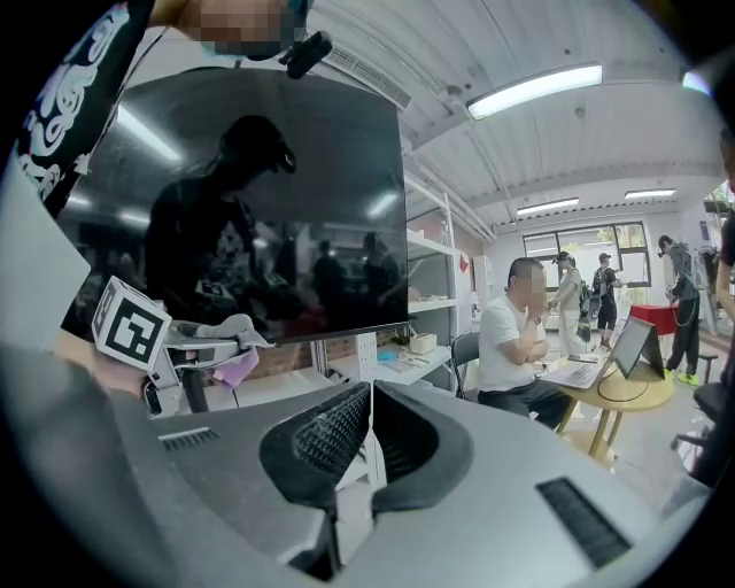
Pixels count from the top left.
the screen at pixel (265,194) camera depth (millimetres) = 271
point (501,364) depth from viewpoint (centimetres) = 76.0
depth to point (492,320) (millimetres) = 804
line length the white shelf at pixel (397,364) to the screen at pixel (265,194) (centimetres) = 117.6
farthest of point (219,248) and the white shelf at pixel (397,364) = white shelf at pixel (397,364)
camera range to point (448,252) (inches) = 54.4
